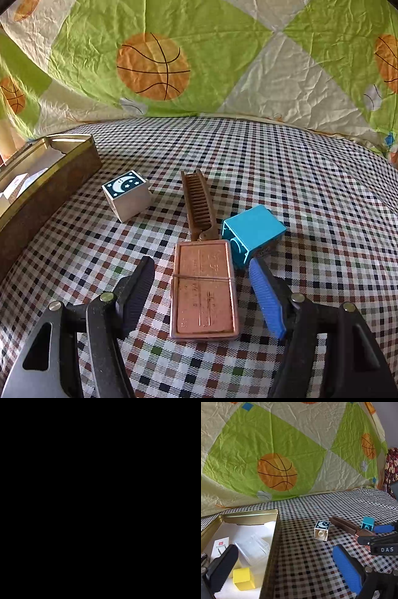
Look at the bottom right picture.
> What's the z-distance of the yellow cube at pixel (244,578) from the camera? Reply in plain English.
The yellow cube at pixel (244,578) lies at roughly 0.12 metres from the camera.
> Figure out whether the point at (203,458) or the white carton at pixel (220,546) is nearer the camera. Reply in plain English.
Of the white carton at pixel (220,546) and the point at (203,458), the shallower in depth is the white carton at pixel (220,546).
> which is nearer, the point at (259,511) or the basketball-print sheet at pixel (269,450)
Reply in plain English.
Comparing the point at (259,511) and the basketball-print sheet at pixel (269,450), the smaller distance from the camera belongs to the point at (259,511).
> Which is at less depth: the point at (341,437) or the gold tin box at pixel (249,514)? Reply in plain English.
Of the point at (341,437) and the gold tin box at pixel (249,514), nearest the camera position is the gold tin box at pixel (249,514).
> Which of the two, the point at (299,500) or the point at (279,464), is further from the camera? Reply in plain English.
Between the point at (279,464) and the point at (299,500), the one that lies farther from the camera is the point at (299,500).
